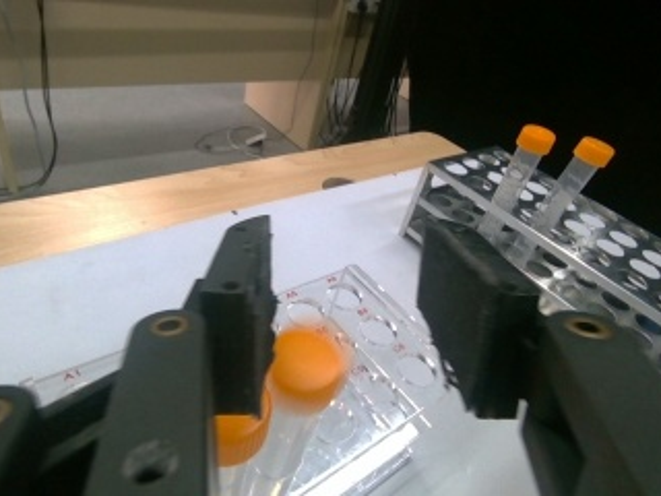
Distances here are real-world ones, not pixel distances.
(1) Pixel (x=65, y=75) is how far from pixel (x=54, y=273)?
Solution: 127.5 cm
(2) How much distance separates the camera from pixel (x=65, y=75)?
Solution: Depth: 126.6 cm.
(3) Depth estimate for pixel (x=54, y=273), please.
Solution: I'd estimate 27.5 cm.
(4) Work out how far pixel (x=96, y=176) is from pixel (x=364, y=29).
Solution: About 114.8 cm, straight-line.
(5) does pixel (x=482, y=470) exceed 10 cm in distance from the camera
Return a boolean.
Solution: true
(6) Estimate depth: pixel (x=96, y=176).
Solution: It's roughly 155.0 cm from the lens.
